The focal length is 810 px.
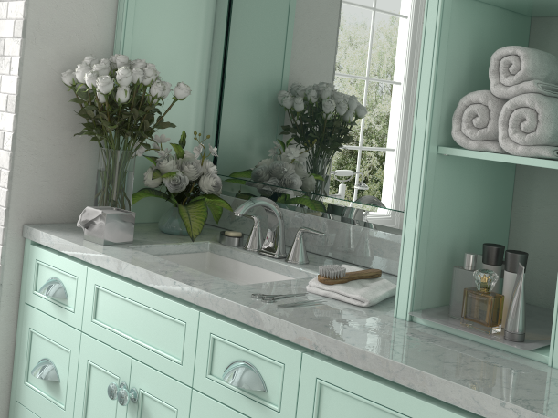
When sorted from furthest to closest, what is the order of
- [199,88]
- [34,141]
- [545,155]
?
[199,88] > [34,141] > [545,155]

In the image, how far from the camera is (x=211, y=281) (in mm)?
2357

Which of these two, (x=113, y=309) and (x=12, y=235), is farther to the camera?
(x=12, y=235)

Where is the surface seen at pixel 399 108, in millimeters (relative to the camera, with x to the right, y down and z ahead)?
(399, -333, 2646)

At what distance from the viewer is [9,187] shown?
2.96 metres

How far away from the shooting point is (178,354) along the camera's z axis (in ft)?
7.70

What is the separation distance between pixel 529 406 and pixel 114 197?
1791mm

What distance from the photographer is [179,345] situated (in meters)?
2.34

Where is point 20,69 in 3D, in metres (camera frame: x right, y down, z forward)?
(-0.91, -0.49, 2.91)

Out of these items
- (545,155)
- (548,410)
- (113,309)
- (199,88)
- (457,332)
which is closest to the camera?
(548,410)

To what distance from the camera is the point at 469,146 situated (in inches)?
77.8

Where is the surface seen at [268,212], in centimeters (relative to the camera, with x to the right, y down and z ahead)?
(-3, 1, 280)

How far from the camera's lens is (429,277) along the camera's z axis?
2120 millimetres

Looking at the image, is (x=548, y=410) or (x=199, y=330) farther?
(x=199, y=330)

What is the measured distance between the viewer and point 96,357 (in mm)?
2658

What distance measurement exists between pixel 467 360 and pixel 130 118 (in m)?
1.58

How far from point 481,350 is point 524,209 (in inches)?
23.6

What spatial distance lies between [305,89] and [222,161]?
21.5 inches

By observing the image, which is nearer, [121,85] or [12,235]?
[121,85]

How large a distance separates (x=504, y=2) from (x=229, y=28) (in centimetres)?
149

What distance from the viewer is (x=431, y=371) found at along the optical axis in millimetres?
1693

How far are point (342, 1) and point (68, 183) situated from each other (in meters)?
1.23

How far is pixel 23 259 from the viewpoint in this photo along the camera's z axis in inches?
120
